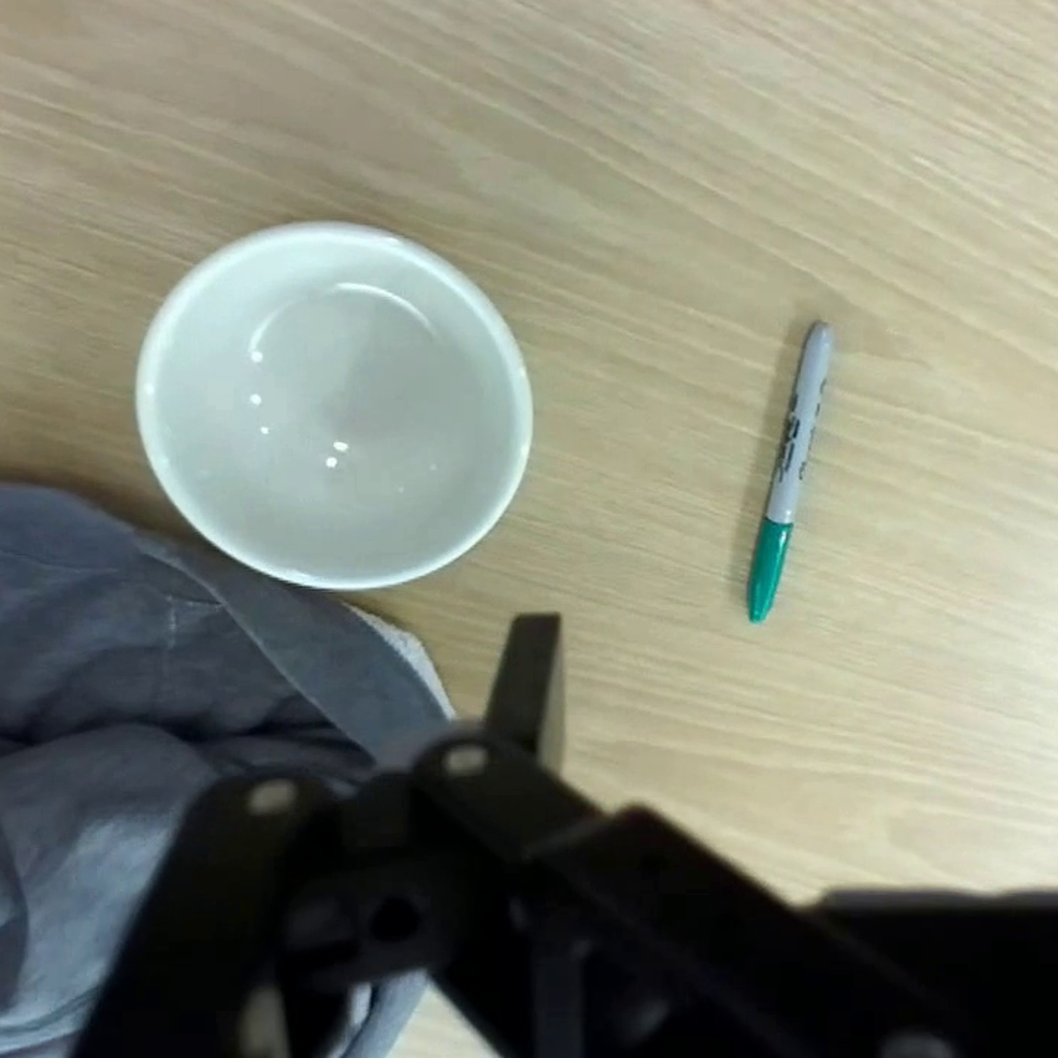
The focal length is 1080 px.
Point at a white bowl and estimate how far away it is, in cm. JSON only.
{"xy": [335, 409], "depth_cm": 41.1}
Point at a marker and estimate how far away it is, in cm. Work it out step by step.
Position in the image: (811, 372)
Opposite edges: (753, 622), (824, 323)
Size in pixels = sqrt((824 - 753)^2 + (622 - 323)^2) = 307 px
Physical size ≈ 13.2 cm
Depth = focal length * physical size / size in pixels = 1080 * 13.2 / 307 = 46.4 cm
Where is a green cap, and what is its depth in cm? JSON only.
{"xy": [773, 534], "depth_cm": 45.5}
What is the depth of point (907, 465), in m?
0.47
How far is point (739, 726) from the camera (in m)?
0.51
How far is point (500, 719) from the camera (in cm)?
12.7
